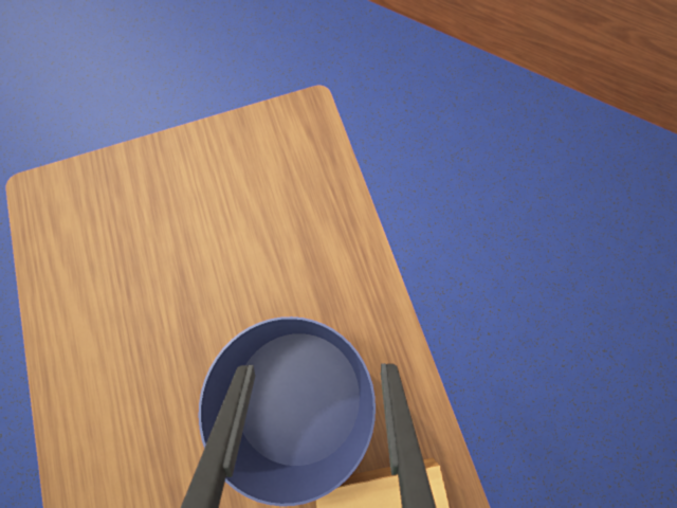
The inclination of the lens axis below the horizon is 75°.
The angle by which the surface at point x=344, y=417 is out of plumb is 90°.
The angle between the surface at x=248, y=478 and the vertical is 5°.
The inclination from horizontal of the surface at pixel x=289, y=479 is 82°.
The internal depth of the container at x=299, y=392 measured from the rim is 4.6 centimetres.
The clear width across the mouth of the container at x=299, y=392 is 8.9 centimetres.
